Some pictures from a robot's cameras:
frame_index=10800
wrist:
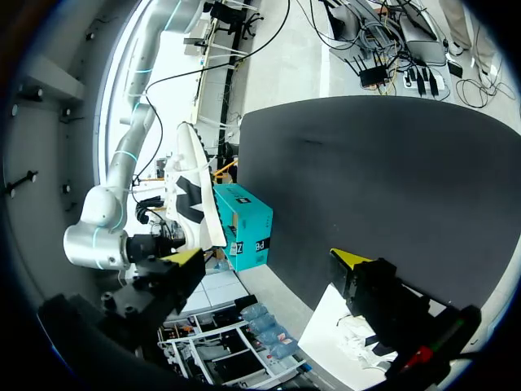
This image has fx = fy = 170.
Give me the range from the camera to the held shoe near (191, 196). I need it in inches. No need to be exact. Along the camera's viewing axis, the held shoe near (191, 196) is 12 inches out.
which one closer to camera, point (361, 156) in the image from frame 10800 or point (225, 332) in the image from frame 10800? Between point (361, 156) in the image from frame 10800 and point (225, 332) in the image from frame 10800, the lens is nearest to point (361, 156) in the image from frame 10800.
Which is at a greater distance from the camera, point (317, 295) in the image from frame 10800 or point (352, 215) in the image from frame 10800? Of point (317, 295) in the image from frame 10800 and point (352, 215) in the image from frame 10800, the more remote from the camera is point (317, 295) in the image from frame 10800.
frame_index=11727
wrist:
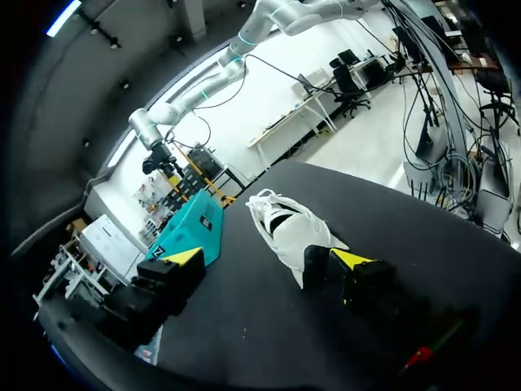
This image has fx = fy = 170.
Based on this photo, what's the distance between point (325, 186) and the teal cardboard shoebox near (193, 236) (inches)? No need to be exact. Measured point to point, point (325, 186) and the teal cardboard shoebox near (193, 236) are 15 inches apart.
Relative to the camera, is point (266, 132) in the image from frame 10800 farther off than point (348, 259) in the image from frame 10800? Yes
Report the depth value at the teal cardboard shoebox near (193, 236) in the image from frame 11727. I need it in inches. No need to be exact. The teal cardboard shoebox near (193, 236) in the image from frame 11727 sits 18 inches from the camera.
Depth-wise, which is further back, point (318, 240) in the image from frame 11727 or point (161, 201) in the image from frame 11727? Between point (318, 240) in the image from frame 11727 and point (161, 201) in the image from frame 11727, the one lying at greater depth is point (161, 201) in the image from frame 11727.
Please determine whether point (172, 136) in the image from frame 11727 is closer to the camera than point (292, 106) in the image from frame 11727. Yes
